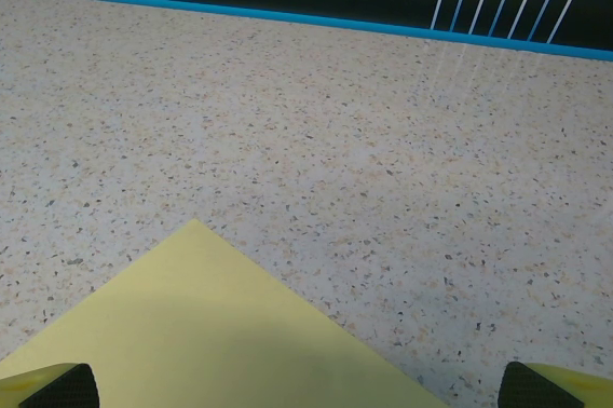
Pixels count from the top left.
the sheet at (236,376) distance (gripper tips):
4 inches.
